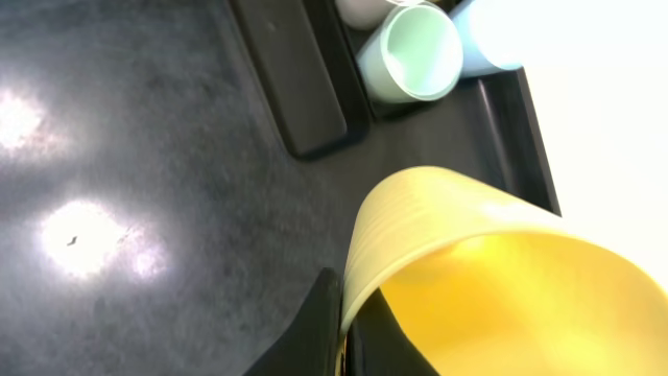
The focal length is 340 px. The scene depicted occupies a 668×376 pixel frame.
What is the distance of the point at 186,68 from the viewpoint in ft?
0.981

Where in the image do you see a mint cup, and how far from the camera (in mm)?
(412, 47), 299 mm

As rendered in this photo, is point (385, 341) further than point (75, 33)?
No

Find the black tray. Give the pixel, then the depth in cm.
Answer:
[297, 84], 33.6 cm

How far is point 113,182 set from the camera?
0.283 m

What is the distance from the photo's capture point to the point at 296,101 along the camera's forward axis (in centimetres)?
33.6

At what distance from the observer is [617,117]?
0.304 meters

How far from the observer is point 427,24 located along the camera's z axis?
0.936 feet

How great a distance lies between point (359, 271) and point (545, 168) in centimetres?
39.1

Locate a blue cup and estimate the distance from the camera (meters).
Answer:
(491, 37), 0.317 meters

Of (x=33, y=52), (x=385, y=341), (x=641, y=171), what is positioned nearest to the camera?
(x=385, y=341)

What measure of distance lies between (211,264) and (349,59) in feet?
0.747

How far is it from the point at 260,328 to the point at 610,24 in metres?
0.416

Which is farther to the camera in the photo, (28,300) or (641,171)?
(641,171)

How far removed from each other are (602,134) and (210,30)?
1.247ft

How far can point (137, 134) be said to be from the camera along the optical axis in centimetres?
28.8

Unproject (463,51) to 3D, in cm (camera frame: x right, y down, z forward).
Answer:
(12.9, -12.8, 31.5)

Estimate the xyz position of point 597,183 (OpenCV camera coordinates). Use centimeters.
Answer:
(27.5, -0.6, 34.1)

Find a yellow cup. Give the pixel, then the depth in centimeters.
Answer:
[491,273], 12.1 centimeters

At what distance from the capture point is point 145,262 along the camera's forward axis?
0.295 m

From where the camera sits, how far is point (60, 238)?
0.891 ft
